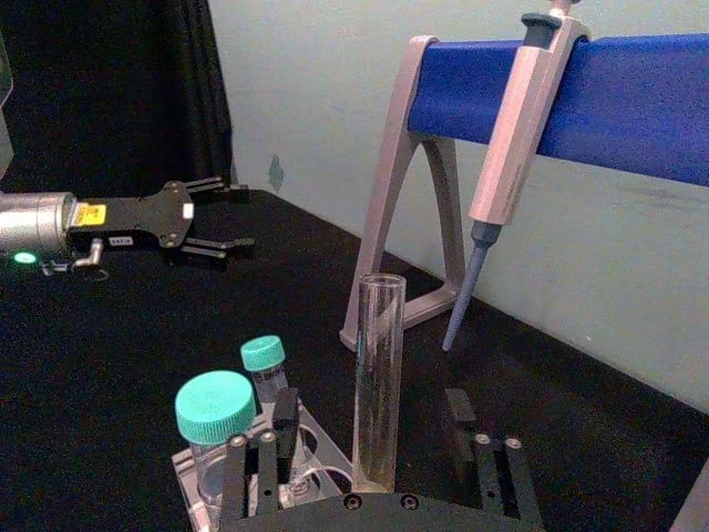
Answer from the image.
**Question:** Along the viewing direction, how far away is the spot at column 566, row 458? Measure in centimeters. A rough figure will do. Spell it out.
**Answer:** Thirty centimetres.

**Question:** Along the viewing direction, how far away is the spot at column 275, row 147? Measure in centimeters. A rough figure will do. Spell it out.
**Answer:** Eighty-two centimetres.

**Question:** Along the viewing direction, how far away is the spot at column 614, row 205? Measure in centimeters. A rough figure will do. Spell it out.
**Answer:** Thirty-six centimetres.

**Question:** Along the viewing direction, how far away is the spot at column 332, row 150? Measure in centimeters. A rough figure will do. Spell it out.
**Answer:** Sixty-seven centimetres.

